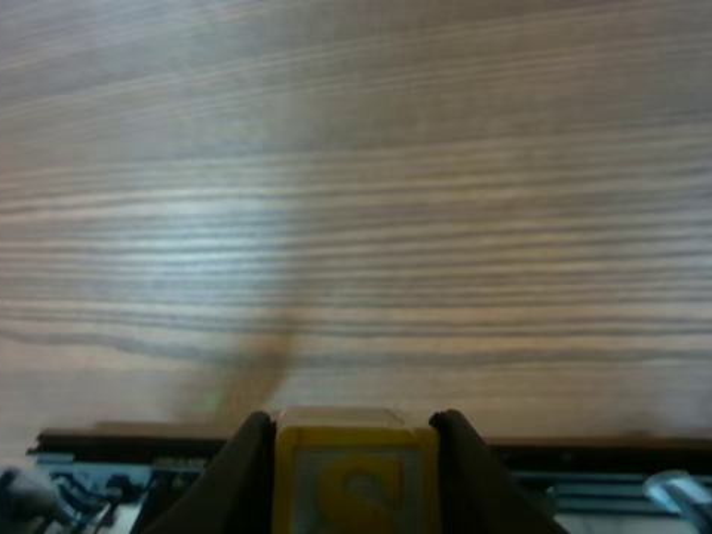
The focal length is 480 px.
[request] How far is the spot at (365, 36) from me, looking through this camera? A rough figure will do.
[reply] The spot at (365, 36) is at a depth of 19 cm.
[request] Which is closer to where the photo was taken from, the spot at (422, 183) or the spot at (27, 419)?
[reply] Measured from the camera, the closer of the spot at (422, 183) and the spot at (27, 419) is the spot at (422, 183).
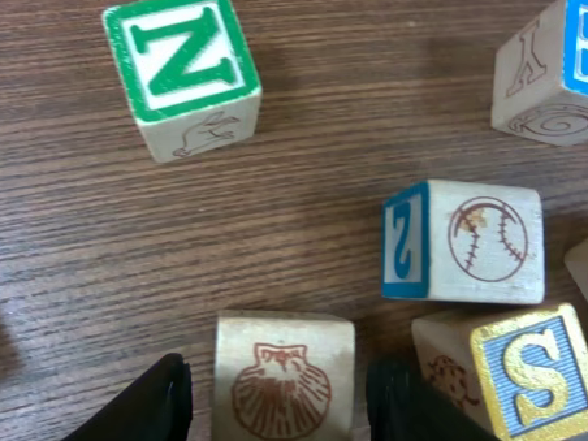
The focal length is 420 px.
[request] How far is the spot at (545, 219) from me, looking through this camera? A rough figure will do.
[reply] The spot at (545, 219) is at a depth of 14 cm.
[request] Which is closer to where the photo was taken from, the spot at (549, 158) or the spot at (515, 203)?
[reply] Measured from the camera, the closer of the spot at (549, 158) and the spot at (515, 203) is the spot at (515, 203).
